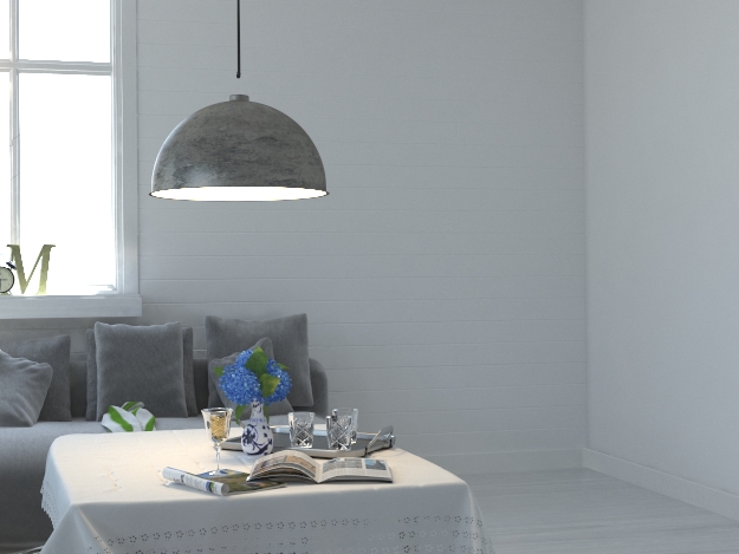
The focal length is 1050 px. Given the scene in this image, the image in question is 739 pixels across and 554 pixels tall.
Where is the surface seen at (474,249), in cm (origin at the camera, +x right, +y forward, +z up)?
(70, 711, 18)

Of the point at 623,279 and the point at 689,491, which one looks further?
the point at 623,279

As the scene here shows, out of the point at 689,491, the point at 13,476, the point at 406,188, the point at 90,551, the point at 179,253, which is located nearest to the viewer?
the point at 90,551

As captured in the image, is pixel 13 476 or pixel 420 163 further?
pixel 420 163

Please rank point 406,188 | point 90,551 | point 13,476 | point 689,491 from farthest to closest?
point 406,188, point 689,491, point 13,476, point 90,551

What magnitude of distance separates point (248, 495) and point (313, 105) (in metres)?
4.32

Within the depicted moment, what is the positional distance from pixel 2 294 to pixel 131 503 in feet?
12.2

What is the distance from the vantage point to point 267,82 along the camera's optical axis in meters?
6.71

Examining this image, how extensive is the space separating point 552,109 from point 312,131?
1.70 m

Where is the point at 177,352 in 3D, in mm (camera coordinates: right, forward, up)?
(-1095, 5935, -433)

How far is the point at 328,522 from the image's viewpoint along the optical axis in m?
2.88

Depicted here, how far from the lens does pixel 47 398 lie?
227 inches

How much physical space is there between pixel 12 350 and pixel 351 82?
275cm

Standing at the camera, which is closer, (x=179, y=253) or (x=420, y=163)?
(x=179, y=253)

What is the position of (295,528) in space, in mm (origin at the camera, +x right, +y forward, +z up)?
(-203, 2840, -683)

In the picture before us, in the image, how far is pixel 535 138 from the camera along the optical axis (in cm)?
724

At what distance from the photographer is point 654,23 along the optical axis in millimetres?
6475

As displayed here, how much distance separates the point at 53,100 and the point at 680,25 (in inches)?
149

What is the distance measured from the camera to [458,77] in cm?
708

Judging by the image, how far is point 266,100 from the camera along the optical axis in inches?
264

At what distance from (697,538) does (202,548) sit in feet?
11.0

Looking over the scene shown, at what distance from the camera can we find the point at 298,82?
6766 mm

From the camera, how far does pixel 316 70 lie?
680cm
